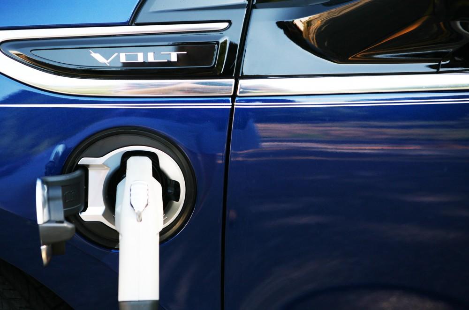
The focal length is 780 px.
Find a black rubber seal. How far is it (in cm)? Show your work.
Pixel: (120, 142)
Endpoints: (63, 173), (192, 170)
Size in the image = sqrt((192 - 63)**2 + (173 - 170)**2) = 129 px
Actual size ~ 17.4 cm
Distance = focal length * actual size / size in the image = 780 * 17.4 / 129 = 105.2 cm
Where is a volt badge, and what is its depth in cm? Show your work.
Pixel: (138, 57)
Endpoints: (93, 57), (186, 53)
Size in the image = sqrt((186 - 93)**2 + (57 - 53)**2) = 93 px
Actual size ~ 12.3 cm
Distance = focal length * actual size / size in the image = 780 * 12.3 / 93 = 103.2 cm
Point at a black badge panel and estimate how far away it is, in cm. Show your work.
Pixel: (132, 56)
Endpoints: (32, 54), (215, 56)
Size in the image = sqrt((215 - 32)**2 + (56 - 54)**2) = 183 px
Actual size ~ 24.2 cm
Distance = focal length * actual size / size in the image = 780 * 24.2 / 183 = 103.1 cm
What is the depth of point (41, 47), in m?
1.024
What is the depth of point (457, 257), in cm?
108.1
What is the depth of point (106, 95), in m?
1.030
